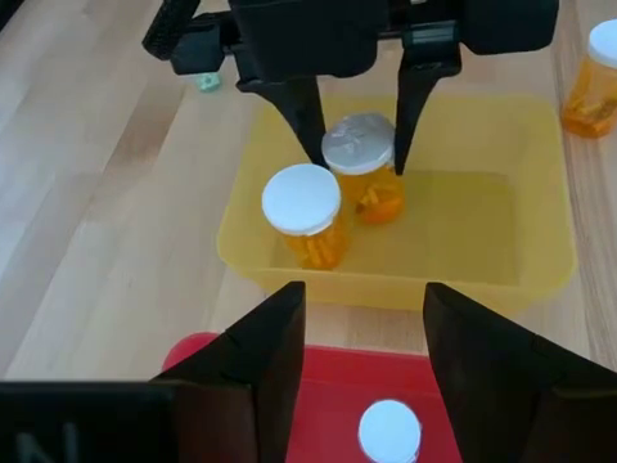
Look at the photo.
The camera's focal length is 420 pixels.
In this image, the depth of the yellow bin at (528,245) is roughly 26.0 centimeters.
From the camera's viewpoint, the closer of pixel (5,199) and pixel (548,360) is pixel (548,360).
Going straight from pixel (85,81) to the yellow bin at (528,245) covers 45.5 centimeters.
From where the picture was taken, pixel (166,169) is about 36.7 centimeters away.
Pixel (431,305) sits 9.6 centimeters from the camera.
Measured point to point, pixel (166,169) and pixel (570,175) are 32.1 centimeters apart.
